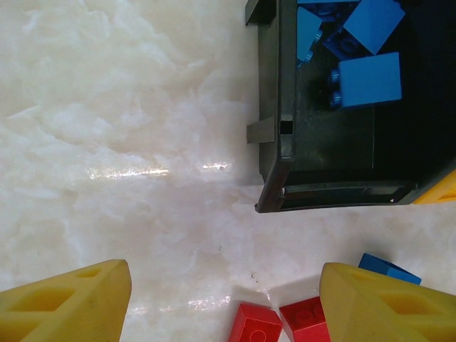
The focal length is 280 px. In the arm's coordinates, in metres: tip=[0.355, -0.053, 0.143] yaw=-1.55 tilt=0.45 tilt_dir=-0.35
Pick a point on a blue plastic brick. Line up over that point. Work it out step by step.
Blue plastic brick: at (374, 19)
Going straight down, the gripper lands at: (196, 210)
Offset right in the picture ≈ 0.120 m
Offset up in the picture ≈ 0.139 m
Picture right, in the arm's axes = (cos(yaw), sin(yaw)) = (cos(-1.55), sin(-1.55)) = (0.021, -1.000)
Picture up, in the arm's axes = (-sin(yaw), cos(yaw)) = (1.000, 0.021)
Move = offset right * picture right + offset up * picture up = 0.120 * (0.021, -1.000) + 0.139 * (1.000, 0.021) = (0.142, -0.117) m
Goal = tip + move = (0.355, -0.053) + (0.142, -0.117) = (0.497, -0.170) m
Distance to move = sqrt(0.142^2 + (-0.117)^2) = 0.184 m
Lined up to begin with (within 0.02 m)? 0.184 >= 0.02, so no
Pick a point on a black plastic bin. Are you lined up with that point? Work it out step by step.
Black plastic bin: at (379, 154)
Going straight down, the gripper lands at: (196, 210)
Offset right in the picture ≈ 0.149 m
Offset up in the picture ≈ 0.045 m
Picture right, in the arm's axes = (cos(yaw), sin(yaw)) = (cos(-1.55), sin(-1.55)) = (0.021, -1.000)
Picture up, in the arm's axes = (-sin(yaw), cos(yaw)) = (1.000, 0.021)
Move = offset right * picture right + offset up * picture up = 0.149 * (0.021, -1.000) + 0.045 * (1.000, 0.021) = (0.048, -0.148) m
Goal = tip + move = (0.355, -0.053) + (0.048, -0.148) = (0.403, -0.201) m
Distance to move = sqrt(0.048^2 + (-0.148)^2) = 0.156 m
Lined up (within 0.02 m)? 0.156 >= 0.02, so no
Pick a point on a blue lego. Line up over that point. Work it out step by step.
Blue lego: at (369, 263)
Going straight down, the gripper lands at: (196, 210)
Offset right in the picture ≈ 0.145 m
Offset up in the picture ≈ -0.047 m
Picture right, in the arm's axes = (cos(yaw), sin(yaw)) = (cos(-1.55), sin(-1.55)) = (0.021, -1.000)
Picture up, in the arm's axes = (-sin(yaw), cos(yaw)) = (1.000, 0.021)
Move = offset right * picture right + offset up * picture up = 0.145 * (0.021, -1.000) + (-0.047) * (1.000, 0.021) = (-0.044, -0.146) m
Goal = tip + move = (0.355, -0.053) + (-0.044, -0.146) = (0.311, -0.199) m
Distance to move = sqrt((-0.044)^2 + (-0.146)^2) = 0.152 m
Lined up to begin with (within 0.02 m)? 0.152 >= 0.02, so no
